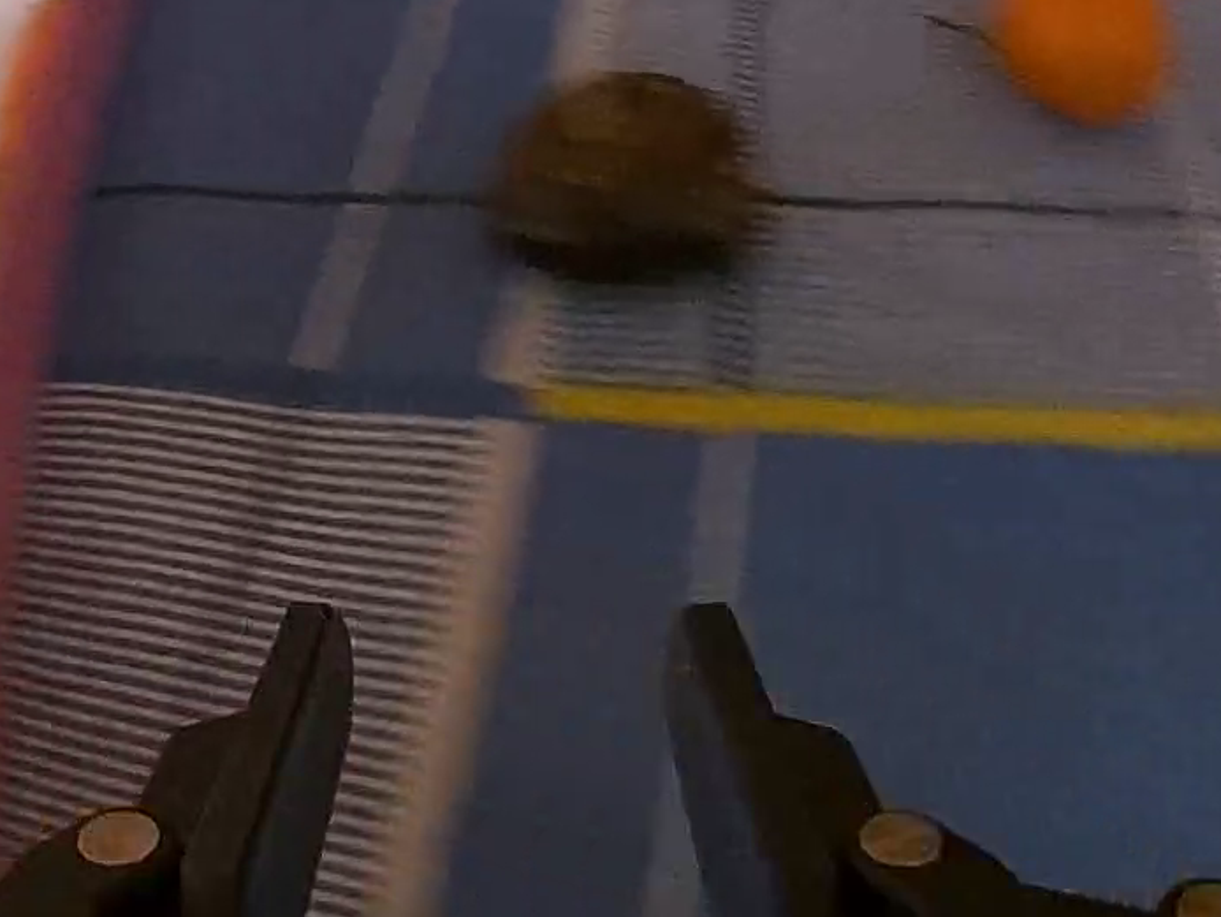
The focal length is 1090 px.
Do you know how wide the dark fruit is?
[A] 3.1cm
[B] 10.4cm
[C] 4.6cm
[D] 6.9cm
[C] 4.6cm
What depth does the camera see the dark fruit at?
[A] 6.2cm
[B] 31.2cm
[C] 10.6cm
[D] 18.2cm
[D] 18.2cm
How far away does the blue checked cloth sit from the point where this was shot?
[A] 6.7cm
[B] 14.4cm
[B] 14.4cm
